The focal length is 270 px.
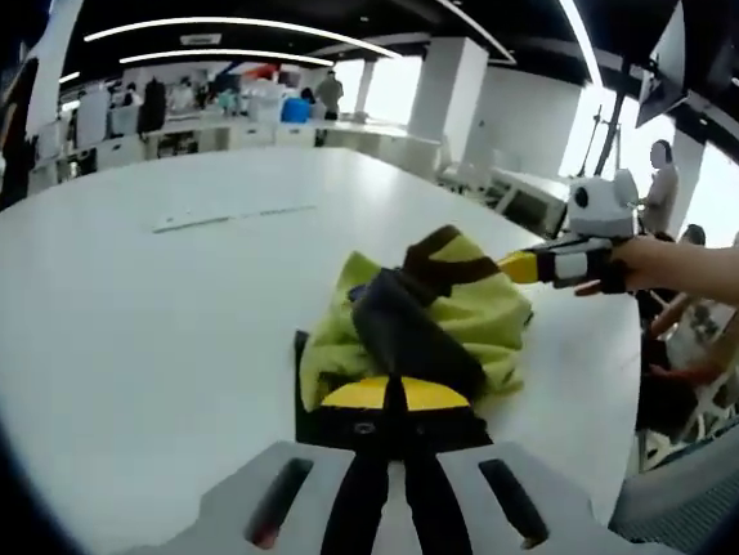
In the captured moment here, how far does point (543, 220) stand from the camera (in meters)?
2.22

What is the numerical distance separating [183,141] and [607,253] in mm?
5066

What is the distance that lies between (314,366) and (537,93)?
15.981 ft

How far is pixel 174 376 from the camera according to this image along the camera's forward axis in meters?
0.16

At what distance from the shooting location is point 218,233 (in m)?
0.34

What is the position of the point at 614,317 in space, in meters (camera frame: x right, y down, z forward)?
(0.413, 0.075, 0.321)

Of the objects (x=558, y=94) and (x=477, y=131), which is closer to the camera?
(x=558, y=94)

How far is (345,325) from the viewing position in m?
0.18

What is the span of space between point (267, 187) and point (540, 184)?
2.26 m

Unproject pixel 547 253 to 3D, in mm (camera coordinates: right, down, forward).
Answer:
(168, -22, 218)

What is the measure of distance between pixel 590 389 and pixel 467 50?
4.43m

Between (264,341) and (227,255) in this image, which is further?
(227,255)

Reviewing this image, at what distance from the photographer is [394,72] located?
4312 mm

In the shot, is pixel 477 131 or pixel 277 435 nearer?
pixel 277 435

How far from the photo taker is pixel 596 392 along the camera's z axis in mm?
195

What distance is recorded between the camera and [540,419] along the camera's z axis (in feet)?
0.58

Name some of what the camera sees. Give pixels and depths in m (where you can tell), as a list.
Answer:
- person [666,179]
- thin pale strip [233,216]: 0.385 m
- crumpled garment [426,314]
- white table [124,335]

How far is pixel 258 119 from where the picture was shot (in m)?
1.94
